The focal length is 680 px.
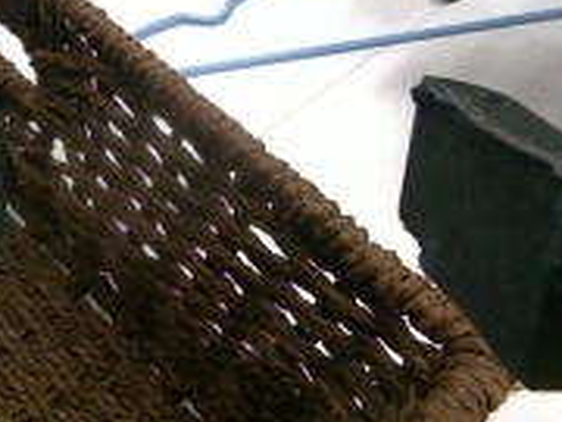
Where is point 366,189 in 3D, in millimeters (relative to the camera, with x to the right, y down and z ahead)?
(37, -10, 318)

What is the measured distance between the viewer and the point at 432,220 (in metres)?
0.11

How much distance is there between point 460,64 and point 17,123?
251 mm

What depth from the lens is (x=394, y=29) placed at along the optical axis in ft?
1.29

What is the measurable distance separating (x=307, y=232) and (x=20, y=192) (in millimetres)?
147

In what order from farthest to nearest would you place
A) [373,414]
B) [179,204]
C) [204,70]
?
[204,70] > [179,204] > [373,414]

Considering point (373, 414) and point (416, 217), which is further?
point (373, 414)

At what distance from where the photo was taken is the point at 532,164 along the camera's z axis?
3.50 inches

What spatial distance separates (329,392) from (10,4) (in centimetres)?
14.3

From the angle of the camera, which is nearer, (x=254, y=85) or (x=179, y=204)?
(x=179, y=204)

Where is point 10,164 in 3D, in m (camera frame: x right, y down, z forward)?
(-0.103, -0.018, 0.247)

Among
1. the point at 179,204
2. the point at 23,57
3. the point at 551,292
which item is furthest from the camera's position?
the point at 23,57

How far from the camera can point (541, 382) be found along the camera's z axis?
3.59 inches

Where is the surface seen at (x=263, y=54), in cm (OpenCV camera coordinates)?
(-1.0, -8.1, 35.4)

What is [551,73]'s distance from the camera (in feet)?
1.31

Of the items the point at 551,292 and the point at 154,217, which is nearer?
the point at 551,292

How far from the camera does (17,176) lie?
9.80 inches

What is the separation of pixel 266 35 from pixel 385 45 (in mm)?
66

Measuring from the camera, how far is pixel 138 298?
223 millimetres

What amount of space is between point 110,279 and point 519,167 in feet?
0.57

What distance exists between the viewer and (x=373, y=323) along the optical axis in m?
0.15

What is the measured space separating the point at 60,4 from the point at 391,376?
127 mm

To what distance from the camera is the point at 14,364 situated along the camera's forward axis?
0.23 metres
